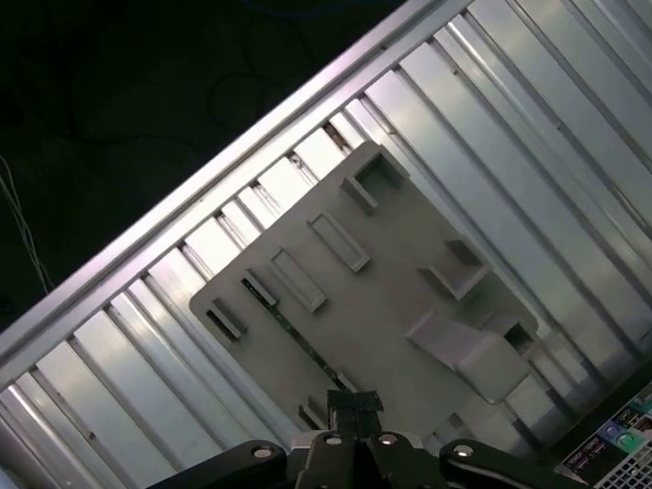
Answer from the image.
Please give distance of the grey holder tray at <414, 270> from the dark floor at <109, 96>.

113.0 centimeters

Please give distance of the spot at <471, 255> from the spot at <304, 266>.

13.2 centimeters

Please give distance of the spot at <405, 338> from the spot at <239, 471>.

27.3 centimeters

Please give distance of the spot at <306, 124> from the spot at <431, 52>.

12.6 centimeters

